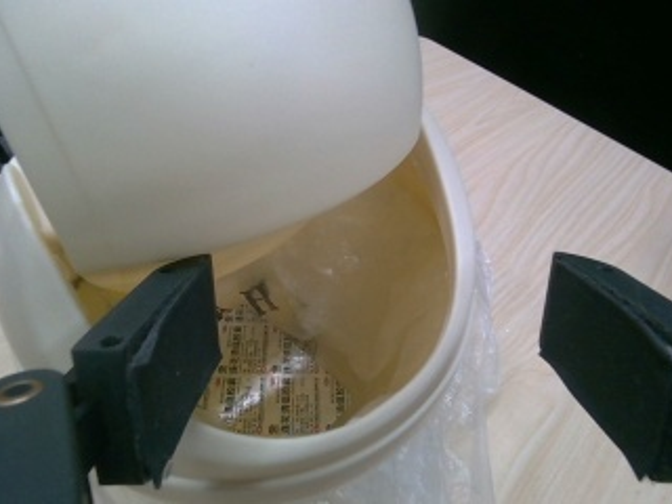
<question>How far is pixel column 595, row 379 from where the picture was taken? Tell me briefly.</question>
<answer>Maybe 8.2 cm.</answer>
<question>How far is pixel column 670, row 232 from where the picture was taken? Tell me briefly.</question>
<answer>Maybe 38.2 cm.</answer>
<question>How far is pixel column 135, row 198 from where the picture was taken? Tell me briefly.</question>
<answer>Maybe 8.4 cm.</answer>
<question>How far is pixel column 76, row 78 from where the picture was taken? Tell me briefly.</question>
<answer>Maybe 7.5 cm.</answer>
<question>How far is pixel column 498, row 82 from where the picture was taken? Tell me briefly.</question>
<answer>Maybe 51.0 cm.</answer>
